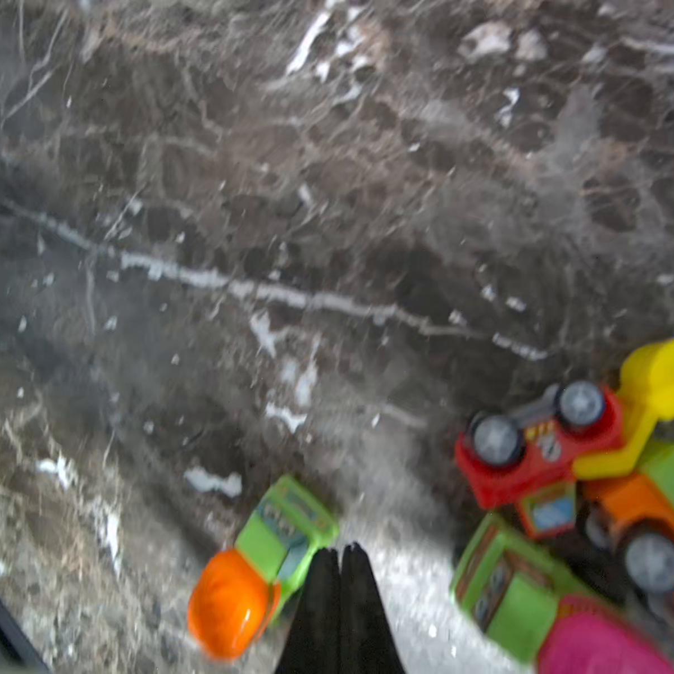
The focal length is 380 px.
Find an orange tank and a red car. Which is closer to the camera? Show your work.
Orange tank: at (233, 600), depth ≈ 12.0 cm
Red car: at (517, 450), depth ≈ 9.9 cm
Comparison: 9.9 < 12.0
Answer: red car
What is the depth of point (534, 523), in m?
0.105
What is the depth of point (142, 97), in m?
0.193
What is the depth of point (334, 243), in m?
0.153
